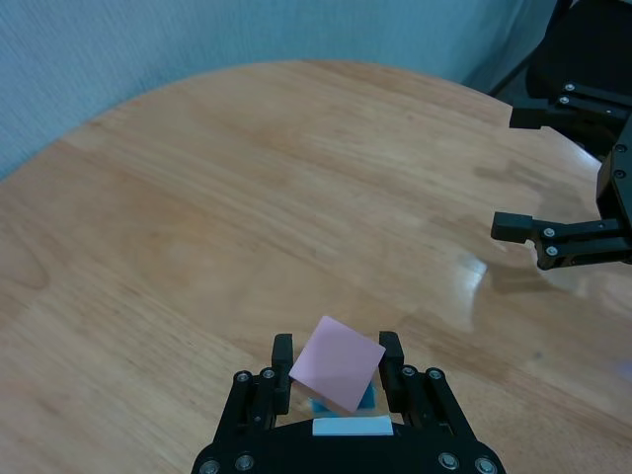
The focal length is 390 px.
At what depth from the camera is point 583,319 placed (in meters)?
0.257

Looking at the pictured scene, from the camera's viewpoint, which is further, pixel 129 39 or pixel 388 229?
pixel 129 39

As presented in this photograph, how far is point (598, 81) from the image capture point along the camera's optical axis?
2.634 ft

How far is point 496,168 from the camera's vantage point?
1.047 feet

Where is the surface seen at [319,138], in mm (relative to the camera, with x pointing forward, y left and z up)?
(342, -7, 90)

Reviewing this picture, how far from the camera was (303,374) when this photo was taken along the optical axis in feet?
0.508

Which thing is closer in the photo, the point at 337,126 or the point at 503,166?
the point at 503,166

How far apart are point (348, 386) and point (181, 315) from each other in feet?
0.516

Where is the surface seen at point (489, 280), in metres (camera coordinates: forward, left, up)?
(0.273, -0.126, -0.028)

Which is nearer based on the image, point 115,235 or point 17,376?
point 17,376

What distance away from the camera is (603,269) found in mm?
273

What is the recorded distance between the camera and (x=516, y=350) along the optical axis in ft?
0.817

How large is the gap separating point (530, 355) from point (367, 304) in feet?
0.355

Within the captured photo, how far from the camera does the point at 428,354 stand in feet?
0.821

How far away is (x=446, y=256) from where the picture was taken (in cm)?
28.3

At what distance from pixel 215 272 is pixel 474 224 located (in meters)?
0.198

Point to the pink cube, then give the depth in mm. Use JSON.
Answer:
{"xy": [337, 361], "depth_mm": 157}

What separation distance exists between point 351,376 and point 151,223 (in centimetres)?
22.0
